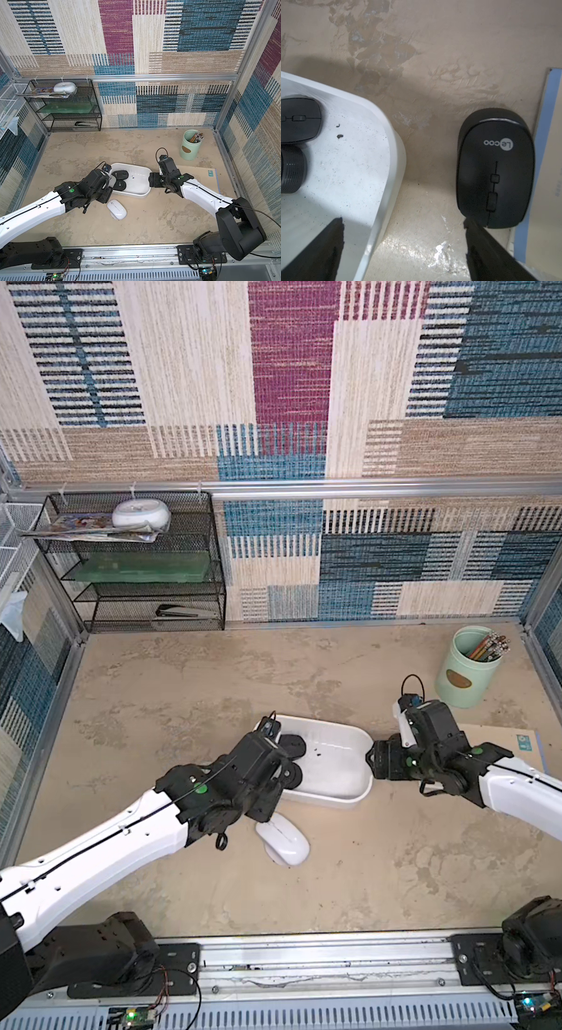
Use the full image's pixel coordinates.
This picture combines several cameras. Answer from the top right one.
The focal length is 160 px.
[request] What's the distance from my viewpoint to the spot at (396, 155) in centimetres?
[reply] 11.5
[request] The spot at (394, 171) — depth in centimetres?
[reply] 11.4
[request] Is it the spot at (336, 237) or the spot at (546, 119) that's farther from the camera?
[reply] spot at (546, 119)
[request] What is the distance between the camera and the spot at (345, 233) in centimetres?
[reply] 18.4
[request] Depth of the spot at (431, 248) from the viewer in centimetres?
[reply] 16.5
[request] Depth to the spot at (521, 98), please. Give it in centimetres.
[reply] 16.6
